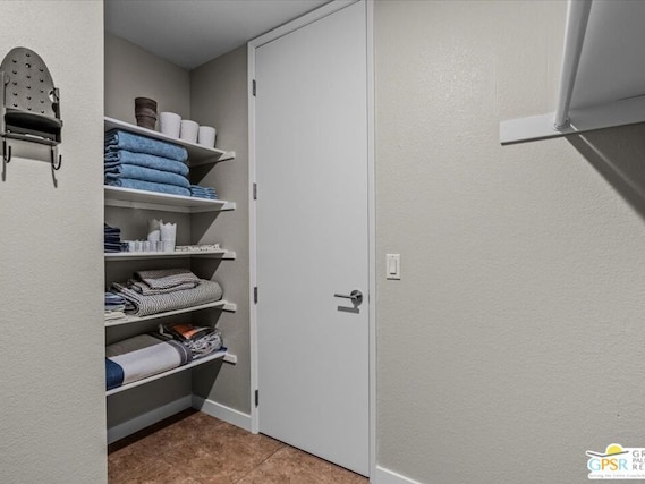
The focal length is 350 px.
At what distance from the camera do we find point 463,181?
1.53m

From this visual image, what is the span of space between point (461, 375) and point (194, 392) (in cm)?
198

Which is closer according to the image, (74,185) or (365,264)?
(74,185)

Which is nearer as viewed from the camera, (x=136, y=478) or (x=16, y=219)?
(x=16, y=219)

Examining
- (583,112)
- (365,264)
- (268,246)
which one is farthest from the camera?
(268,246)

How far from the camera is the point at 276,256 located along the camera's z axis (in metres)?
2.17

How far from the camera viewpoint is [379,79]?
1751mm

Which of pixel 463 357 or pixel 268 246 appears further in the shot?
pixel 268 246

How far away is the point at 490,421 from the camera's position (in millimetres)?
1467

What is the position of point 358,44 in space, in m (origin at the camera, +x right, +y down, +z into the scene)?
(0.19, -1.02, 1.82)

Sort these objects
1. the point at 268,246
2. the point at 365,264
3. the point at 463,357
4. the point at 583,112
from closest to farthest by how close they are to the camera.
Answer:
the point at 583,112 → the point at 463,357 → the point at 365,264 → the point at 268,246

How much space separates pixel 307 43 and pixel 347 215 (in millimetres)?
1022

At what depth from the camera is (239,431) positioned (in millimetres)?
2287

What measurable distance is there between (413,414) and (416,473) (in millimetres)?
275

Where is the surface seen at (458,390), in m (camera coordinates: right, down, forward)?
(0.60, 0.65, 1.54)

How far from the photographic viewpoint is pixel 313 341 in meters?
2.01

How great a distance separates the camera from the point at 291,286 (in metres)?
2.10

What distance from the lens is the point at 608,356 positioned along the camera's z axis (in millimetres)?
1250

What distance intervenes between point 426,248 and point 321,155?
0.78 m

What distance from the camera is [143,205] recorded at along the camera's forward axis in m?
2.33

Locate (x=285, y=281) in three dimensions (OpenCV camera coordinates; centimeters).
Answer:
(-22, 24, 213)

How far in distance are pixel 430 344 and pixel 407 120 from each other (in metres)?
1.04

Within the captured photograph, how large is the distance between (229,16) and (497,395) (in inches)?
92.9
